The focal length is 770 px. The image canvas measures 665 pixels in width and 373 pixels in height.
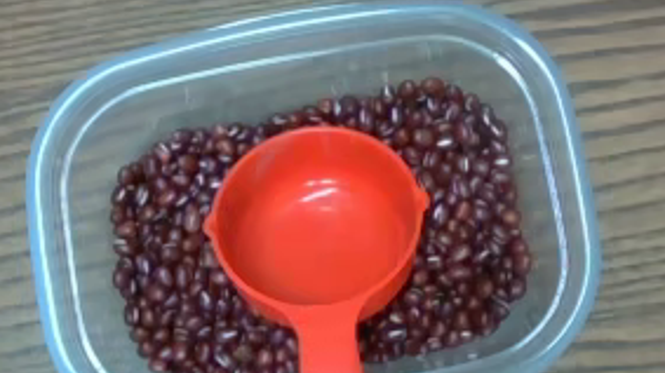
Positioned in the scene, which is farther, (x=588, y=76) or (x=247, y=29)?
(x=588, y=76)

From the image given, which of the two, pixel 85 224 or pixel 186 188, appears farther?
pixel 186 188

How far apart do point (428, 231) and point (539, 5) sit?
112mm

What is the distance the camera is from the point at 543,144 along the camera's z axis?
0.739 feet

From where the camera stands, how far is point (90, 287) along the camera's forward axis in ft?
0.738

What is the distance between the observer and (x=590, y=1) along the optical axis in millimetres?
303

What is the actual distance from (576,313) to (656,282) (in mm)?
90

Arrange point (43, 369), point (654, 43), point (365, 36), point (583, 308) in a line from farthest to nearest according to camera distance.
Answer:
1. point (654, 43)
2. point (43, 369)
3. point (365, 36)
4. point (583, 308)

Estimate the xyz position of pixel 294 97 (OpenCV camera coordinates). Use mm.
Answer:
(-12, -28, 251)

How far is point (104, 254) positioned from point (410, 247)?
3.86 inches

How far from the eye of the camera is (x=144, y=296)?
249mm

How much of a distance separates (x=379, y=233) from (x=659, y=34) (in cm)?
14.1

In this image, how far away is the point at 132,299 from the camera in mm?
249

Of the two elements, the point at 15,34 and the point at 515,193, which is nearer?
the point at 515,193

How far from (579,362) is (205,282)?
138 mm

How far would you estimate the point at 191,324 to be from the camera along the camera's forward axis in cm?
24.8

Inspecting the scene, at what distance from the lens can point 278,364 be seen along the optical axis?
247 millimetres

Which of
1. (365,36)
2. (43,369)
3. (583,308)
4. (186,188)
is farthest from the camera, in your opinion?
(43,369)

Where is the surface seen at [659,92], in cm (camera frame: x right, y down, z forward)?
(12.2, -3.4, 29.6)

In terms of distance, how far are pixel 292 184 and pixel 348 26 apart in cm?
5.7

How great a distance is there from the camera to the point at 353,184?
25.3cm

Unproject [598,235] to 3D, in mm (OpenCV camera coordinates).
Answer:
(73, 14, 211)

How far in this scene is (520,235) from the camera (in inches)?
9.59
